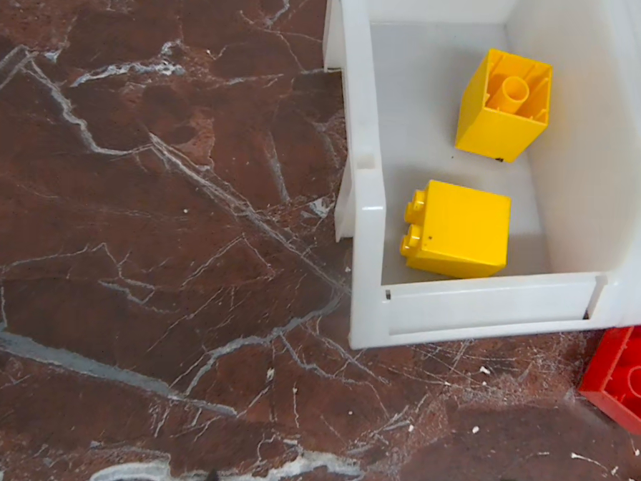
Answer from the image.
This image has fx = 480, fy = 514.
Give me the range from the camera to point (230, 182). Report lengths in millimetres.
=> Point (230, 182) sits about 244 millimetres away.
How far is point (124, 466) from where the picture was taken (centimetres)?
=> Maybe 20.9 centimetres.
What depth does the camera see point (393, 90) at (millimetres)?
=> Depth: 260 millimetres.
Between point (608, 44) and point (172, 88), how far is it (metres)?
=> The distance is about 0.205 metres.
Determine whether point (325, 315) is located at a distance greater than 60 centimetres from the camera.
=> no
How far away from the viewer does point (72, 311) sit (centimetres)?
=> 22.4 centimetres from the camera.
